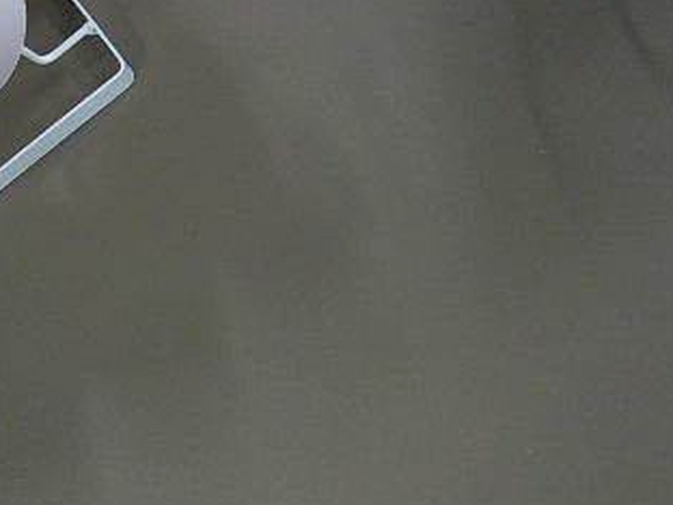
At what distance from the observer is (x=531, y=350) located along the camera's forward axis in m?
0.388

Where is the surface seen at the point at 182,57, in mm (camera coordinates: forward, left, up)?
(420, 65, 83)

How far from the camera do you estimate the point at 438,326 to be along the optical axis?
0.393 metres

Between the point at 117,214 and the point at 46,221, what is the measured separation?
3.1 centimetres

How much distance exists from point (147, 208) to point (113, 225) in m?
0.016

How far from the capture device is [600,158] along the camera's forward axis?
39.7 centimetres

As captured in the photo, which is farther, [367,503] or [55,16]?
[55,16]

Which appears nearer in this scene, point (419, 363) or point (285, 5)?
point (419, 363)

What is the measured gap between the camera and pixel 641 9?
0.405 metres

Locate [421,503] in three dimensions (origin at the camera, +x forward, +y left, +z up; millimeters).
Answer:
(383, -32, -95)

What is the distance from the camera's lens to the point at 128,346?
0.403 metres

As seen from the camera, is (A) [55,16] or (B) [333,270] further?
(A) [55,16]

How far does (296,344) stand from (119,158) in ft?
0.354

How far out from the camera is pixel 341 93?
411 millimetres

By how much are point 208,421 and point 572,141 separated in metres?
0.181

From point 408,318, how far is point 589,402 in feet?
0.242

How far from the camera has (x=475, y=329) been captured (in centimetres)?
39.2

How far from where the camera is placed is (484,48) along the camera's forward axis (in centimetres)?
40.8

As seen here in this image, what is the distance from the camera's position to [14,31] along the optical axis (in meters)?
0.331

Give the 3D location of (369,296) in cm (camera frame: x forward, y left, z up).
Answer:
(39.7, -1.3, -1.7)

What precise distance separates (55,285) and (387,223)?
0.139m
